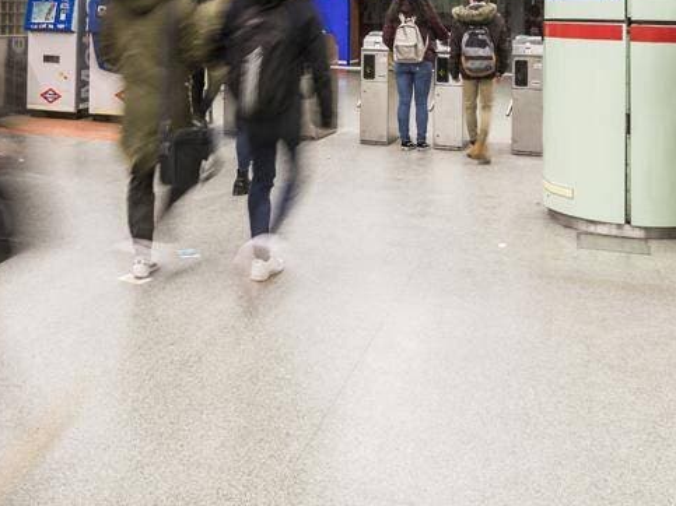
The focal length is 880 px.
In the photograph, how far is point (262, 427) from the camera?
8.57 feet

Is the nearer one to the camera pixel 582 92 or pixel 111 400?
pixel 111 400

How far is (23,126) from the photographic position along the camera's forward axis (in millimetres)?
9913

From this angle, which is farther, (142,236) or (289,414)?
(142,236)

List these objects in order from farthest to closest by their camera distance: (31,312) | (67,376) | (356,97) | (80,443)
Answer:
(356,97) > (31,312) > (67,376) > (80,443)

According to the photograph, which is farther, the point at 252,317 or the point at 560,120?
the point at 560,120

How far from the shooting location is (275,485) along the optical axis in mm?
2288

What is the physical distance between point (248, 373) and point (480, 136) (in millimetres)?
5683

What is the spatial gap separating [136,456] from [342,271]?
6.77 ft

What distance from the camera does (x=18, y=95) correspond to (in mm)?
11628

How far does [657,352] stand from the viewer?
11.0 ft

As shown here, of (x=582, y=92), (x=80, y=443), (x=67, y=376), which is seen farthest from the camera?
(x=582, y=92)

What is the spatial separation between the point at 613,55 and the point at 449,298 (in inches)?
81.4

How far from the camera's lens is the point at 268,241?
4.20 m

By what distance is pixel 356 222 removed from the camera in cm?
545

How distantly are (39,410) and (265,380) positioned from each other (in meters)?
0.73

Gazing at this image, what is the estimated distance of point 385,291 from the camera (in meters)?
4.03

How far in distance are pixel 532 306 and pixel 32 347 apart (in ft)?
6.79

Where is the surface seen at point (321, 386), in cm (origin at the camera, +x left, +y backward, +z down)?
(6, -294, 43)

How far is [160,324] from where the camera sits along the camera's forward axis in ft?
11.4

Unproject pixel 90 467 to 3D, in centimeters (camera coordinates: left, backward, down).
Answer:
(65, -232, 56)

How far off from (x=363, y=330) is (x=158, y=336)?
791 millimetres

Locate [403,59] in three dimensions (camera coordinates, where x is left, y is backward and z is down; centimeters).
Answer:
(-61, -824, -183)
